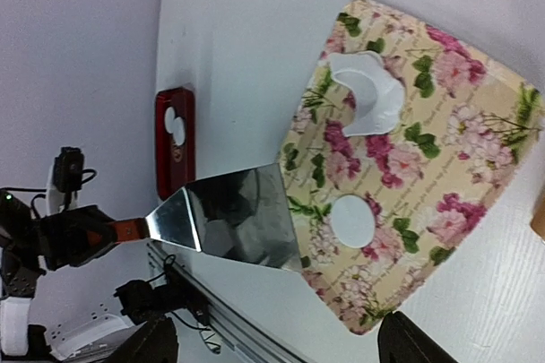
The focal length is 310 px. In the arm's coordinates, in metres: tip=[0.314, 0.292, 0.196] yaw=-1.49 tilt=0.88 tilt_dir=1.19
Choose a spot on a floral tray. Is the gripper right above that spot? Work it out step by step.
Floral tray: at (428, 177)
Where the gripper would land: (458, 216)
Gap right in the image ≈ -0.030 m
Gap up in the image ≈ 0.030 m
Image right, in the arm's axes = (cos(yaw), sin(yaw)) = (cos(-1.49), sin(-1.49)) = (0.081, -0.997)
Image up, in the arm's axes = (-sin(yaw), cos(yaw)) = (0.997, 0.081)
Move = gap right · image right + gap up · image up = -0.030 · (0.081, -0.997) + 0.030 · (0.997, 0.081) = (0.027, 0.032) m
Target = tip + move = (0.314, 0.292) + (0.027, 0.032) = (0.341, 0.324) m
Length of the move = √(0.027² + 0.032²) = 0.042 m
Lined up (within 0.02 m)? 0.042 ≥ 0.02, so no
